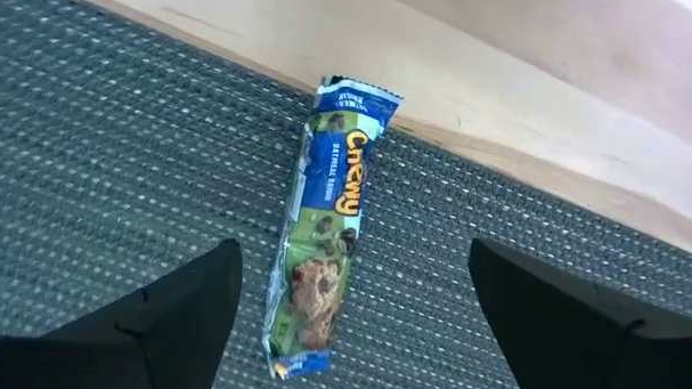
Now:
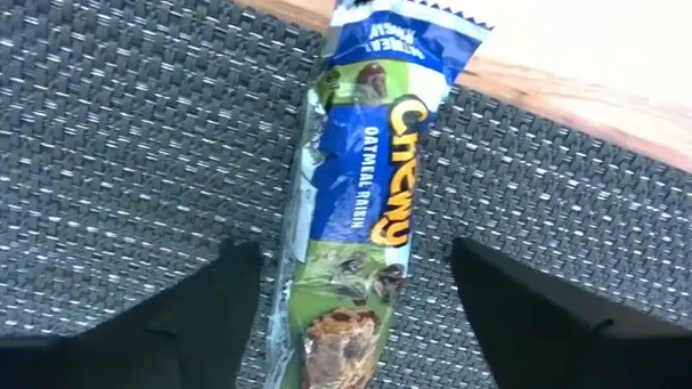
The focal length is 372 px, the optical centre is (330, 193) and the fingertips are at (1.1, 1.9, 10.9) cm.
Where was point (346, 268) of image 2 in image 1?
[321, 228]
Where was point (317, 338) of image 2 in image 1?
[301, 274]
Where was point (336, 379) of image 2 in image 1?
[312, 306]
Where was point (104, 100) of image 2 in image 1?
[185, 126]
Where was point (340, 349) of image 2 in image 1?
[315, 284]
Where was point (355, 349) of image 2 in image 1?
[325, 285]
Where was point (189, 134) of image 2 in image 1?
[233, 148]
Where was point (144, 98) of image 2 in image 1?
[209, 126]
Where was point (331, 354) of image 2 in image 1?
[309, 287]
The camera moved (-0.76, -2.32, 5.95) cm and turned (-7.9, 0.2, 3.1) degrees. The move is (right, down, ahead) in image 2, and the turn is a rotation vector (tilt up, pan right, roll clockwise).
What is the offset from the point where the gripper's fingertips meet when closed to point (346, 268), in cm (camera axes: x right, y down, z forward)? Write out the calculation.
Match in image 1: (321, 228)
Lens distortion: small
With the camera's turn undone = (321, 228) rotated by (7.9, -0.2, -3.1) degrees = (320, 177)
Parallax in y = 177 - 268 = -91 px
Pixels from centre = 177 - 193 = -16 px
Depth = (focal length · move down - pixels from centre · move ahead) / parallax = (372 · (-2.32) - (-16) · 5.95) / (-91) = (-863.04 - (-95.2)) / (-91) = -767.84 / (-91) = 8.4 cm
Right of the camera = (x - centre x) · depth / focal length = (346 - 330) · 8.4 / 372 = 0.4 cm
Down from the camera = (y - centre y) · depth / focal length = (268 - 193) · 8.4 / 372 = 1.7 cm
From the fingertips = (right, down, depth) - fingertips = (0.4, 1.7, 8.4) - (1.1, 1.9, 10.9) = (-0.7, -0.2, -2.5) cm
Would closing now pinch that exact spot? maybe
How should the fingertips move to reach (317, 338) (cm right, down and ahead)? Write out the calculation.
Match in image 1: (301, 274)
Lens distortion: small
With the camera's turn undone = (301, 274) rotated by (7.9, -0.2, -3.1) degrees = (303, 223)
Parallax in y = 223 - 338 = -115 px
Pixels from centre = 223 - 193 = 30 px
Depth = (focal length · move down - pixels from centre · move ahead) / parallax = (372 · (-2.32) - 30 · 5.95) / (-115) = (-863.04 - 178.5) / (-115) = -1041.54 / (-115) = 9.1 cm
Right of the camera = (x - centre x) · depth / focal length = (317 - 330) · 9.1 / 372 = -0.3 cm
Down from the camera = (y - centre y) · depth / focal length = (338 - 193) · 9.1 / 372 = 3.5 cm
From the fingertips = (right, down, depth) - fingertips = (-0.3, 3.5, 9.1) - (1.1, 1.9, 10.9) = (-1.4, 1.6, -1.8) cm
Would closing now pinch that exact spot? yes
